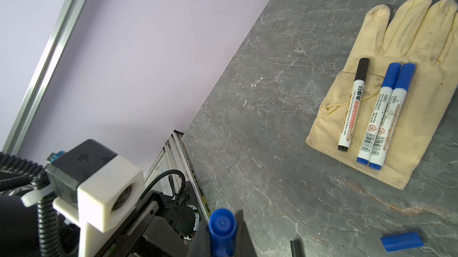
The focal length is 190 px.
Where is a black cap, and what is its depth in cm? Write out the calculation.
Pixel: (363, 62)
Opposite edges: (360, 79), (365, 57)
Apparent size = √((365 − 360)² + (79 − 57)²) = 23 px
Physical size ≈ 3.3 cm
Depth = focal length × physical size / apparent size = 190 × 3.3 / 23 = 27.3 cm
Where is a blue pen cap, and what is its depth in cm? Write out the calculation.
Pixel: (409, 68)
Opposite edges: (401, 88), (410, 62)
Apparent size = √((410 − 401)² + (88 − 62)²) = 28 px
Physical size ≈ 3.4 cm
Depth = focal length × physical size / apparent size = 190 × 3.4 / 28 = 23.1 cm
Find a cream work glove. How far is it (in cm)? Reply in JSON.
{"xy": [432, 37], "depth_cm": 24.6}
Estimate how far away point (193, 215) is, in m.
0.441
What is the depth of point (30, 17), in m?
0.405
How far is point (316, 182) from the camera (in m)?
0.300
